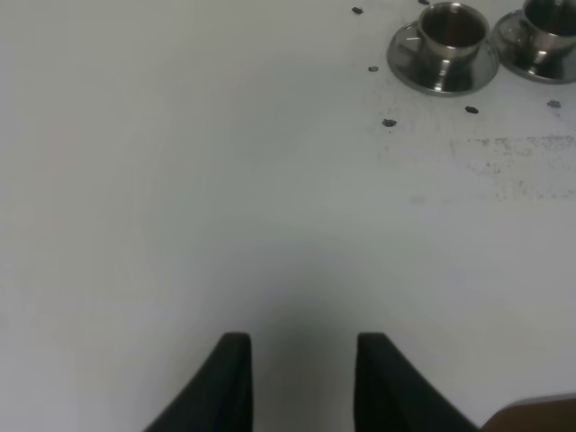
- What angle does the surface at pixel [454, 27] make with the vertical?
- 51 deg
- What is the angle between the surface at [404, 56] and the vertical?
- 53 deg
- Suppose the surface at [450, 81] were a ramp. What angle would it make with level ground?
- 26 deg
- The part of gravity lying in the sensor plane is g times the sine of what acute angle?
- 35 deg
